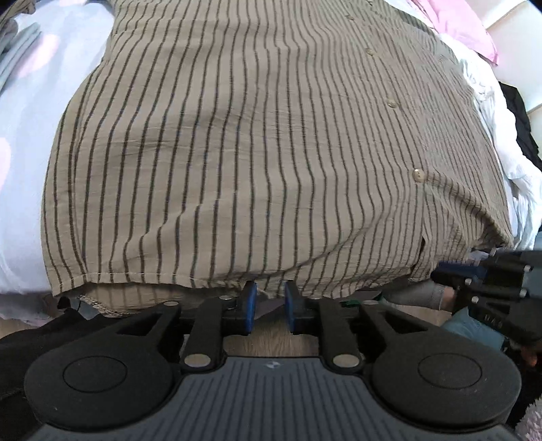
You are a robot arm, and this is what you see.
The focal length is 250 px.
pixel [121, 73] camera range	15.9 cm.
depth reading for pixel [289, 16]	26.4 cm.
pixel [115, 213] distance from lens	14.6 cm.
